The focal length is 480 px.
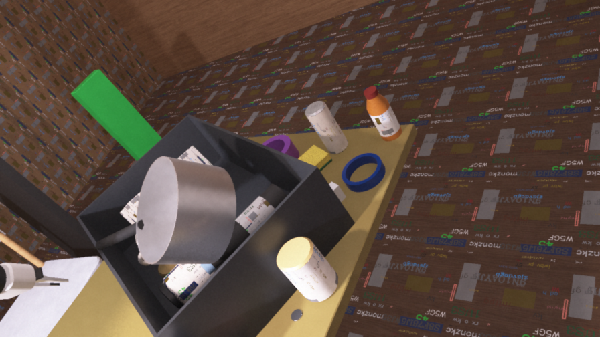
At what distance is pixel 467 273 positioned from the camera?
1596 mm

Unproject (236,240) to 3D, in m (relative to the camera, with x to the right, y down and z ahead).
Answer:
(-0.133, 0.150, 0.995)

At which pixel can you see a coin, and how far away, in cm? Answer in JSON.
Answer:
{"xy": [296, 315], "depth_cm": 88.2}

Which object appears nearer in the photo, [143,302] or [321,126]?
[143,302]

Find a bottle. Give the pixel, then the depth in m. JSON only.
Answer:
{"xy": [382, 114], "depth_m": 1.053}

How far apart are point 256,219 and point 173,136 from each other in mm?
457

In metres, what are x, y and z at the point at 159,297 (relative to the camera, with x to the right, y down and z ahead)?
(-0.327, 0.301, 1.114)

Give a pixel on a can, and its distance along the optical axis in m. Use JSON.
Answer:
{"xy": [307, 269], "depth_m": 0.822}

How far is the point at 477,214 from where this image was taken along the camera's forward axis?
1.741 metres

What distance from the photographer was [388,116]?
1060mm

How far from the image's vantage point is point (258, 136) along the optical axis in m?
2.925

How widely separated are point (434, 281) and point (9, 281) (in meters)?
1.270

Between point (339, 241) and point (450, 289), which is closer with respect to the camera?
point (339, 241)

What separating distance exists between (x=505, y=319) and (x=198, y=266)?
0.962m

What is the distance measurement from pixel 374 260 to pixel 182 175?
45.36 inches

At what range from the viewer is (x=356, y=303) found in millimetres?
1727

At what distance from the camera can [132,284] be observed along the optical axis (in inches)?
39.53

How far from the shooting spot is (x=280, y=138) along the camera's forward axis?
49.41 inches

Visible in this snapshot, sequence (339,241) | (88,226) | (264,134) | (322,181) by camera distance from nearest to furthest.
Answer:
1. (322,181)
2. (339,241)
3. (88,226)
4. (264,134)

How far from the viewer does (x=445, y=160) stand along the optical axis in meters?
2.008
